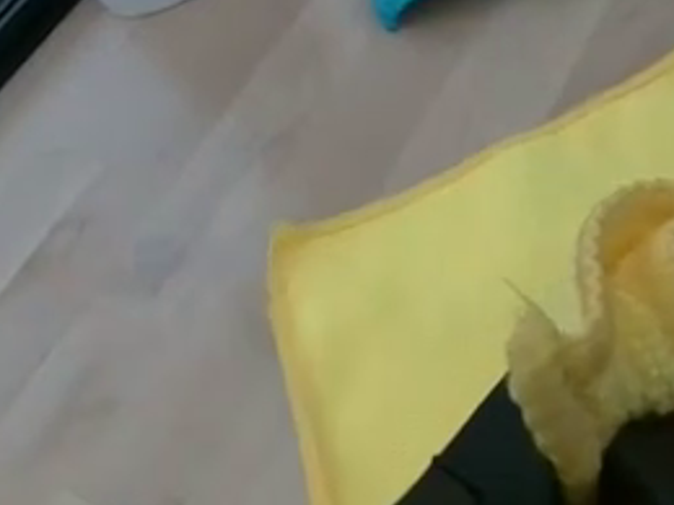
Operator: Could you estimate how far the point at column 92, row 446 is from the camera?
Robot: Approx. 288 millimeters
Operator: what is distance of the point at column 177, row 229 to the camera
Robot: Approx. 332 millimeters
Operator: Is distance camera to the point at column 327, row 270 smaller than 100 millimeters? Reply YES or NO.
Robot: NO
Operator: Not the pixel distance, the real one: how far is the point at column 325, row 348 from the point at column 92, row 446?
Robot: Approx. 93 millimeters
Operator: The point at column 138, row 392 is how far from the camera?
Robot: Approx. 292 millimeters
Operator: How far would I have to move to get from the point at column 532, row 490 to the point at column 138, row 392 in a straight line?
Robot: Approx. 240 millimeters
